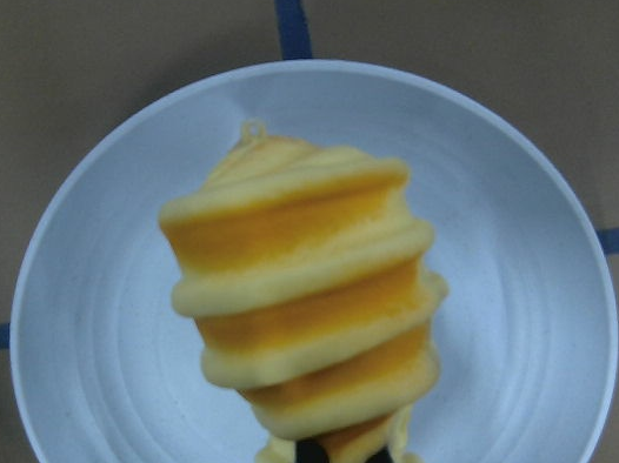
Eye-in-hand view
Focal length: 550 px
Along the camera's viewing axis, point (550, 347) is 7.7 in out.
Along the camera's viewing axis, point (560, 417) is 7.6 in out.
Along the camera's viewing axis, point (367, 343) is 4.7 in out.
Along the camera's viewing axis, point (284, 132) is 7.2 in out.
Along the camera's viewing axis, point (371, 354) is 4.8 in out.
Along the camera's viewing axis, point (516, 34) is 7.3 in out.
